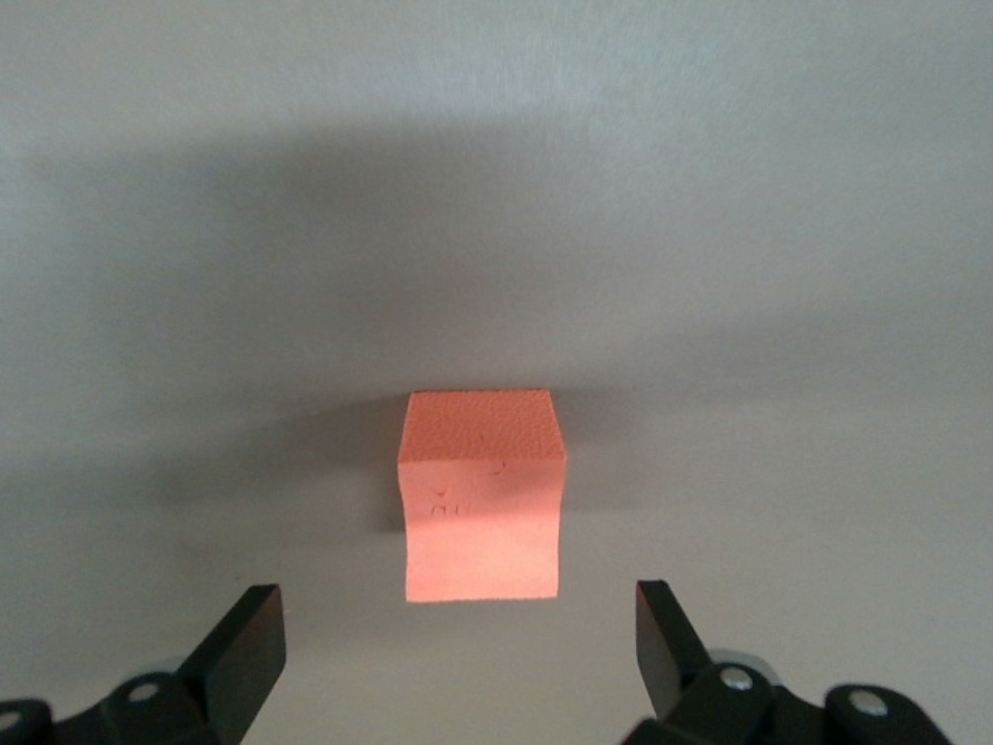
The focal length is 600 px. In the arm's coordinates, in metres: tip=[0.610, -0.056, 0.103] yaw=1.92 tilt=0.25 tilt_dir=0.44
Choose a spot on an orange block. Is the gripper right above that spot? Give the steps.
Orange block: pixel (481, 464)
Where the gripper would land: (464, 499)
Offset right in the picture ≈ 0.006 m
Offset up in the picture ≈ 0.014 m
Picture right, in the arm's axes = (cos(yaw), sin(yaw)) = (cos(1.92), sin(1.92)) = (-0.342, 0.940)
Picture up, in the arm's axes = (-sin(yaw), cos(yaw)) = (-0.940, -0.342)
Move = offset right × picture right + offset up × picture up = 0.006 × (-0.342, 0.940) + 0.014 × (-0.940, -0.342) = (-0.015, 0.001) m
New position = tip + move = (0.610, -0.056) + (-0.015, 0.001) = (0.595, -0.055) m
Length of the move = √((-0.015)² + 0.001²) = 0.015 m
Lined up (within 0.02 m)? 0.015 < 0.02, so yes
